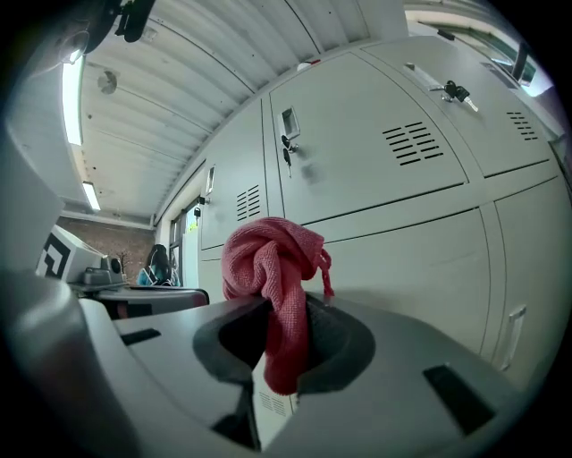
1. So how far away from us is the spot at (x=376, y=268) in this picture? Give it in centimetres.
approx. 13.3 cm
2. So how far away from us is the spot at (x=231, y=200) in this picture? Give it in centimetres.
approx. 29.7 cm
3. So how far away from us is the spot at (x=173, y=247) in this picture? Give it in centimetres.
approx. 238.5 cm
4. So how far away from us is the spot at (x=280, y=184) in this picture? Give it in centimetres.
approx. 22.5 cm
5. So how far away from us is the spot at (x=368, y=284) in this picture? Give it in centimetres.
approx. 13.5 cm
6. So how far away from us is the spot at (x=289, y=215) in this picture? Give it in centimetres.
approx. 20.7 cm
